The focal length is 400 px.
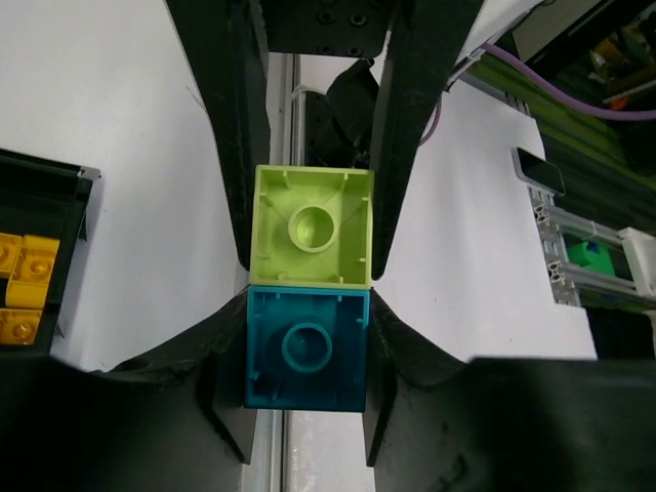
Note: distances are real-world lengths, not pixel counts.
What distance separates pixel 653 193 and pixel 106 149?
457.9 centimetres

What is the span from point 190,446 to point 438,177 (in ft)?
2.16

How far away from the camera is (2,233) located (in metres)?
0.34

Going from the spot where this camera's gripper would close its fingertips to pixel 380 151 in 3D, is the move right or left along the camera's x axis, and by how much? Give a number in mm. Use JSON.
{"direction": "right", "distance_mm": 20}

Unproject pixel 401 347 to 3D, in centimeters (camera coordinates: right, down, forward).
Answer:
(1.6, 2.1, 8.7)

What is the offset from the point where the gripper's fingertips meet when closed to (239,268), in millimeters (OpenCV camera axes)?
(-91, 4, 293)

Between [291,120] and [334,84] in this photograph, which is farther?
[291,120]

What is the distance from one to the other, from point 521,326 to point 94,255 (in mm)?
605

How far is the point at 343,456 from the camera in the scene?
418mm

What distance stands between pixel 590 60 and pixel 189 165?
194.72 inches

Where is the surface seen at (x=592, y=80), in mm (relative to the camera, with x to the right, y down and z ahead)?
(2616, -1670, 3930)

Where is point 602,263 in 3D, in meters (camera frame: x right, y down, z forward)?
(0.563, 0.029, 0.819)

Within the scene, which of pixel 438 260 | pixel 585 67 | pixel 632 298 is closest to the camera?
pixel 438 260

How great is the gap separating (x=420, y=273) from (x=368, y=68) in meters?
0.29

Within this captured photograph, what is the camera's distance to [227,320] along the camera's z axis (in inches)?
4.14

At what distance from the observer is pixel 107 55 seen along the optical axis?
45.2 centimetres

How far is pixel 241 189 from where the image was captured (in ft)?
0.35

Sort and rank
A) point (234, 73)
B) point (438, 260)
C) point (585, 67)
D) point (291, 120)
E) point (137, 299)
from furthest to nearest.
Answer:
1. point (585, 67)
2. point (438, 260)
3. point (291, 120)
4. point (137, 299)
5. point (234, 73)

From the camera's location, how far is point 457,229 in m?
0.65

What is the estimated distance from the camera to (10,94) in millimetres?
386

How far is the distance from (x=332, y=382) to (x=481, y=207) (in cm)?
65.9

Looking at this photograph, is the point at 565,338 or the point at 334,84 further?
the point at 565,338

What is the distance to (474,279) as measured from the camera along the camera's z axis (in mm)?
627

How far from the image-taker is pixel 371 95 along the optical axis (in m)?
0.42

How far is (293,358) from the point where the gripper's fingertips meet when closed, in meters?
0.04

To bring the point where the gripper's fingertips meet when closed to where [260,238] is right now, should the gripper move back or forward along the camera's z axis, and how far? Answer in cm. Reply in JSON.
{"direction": "back", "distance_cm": 3.8}
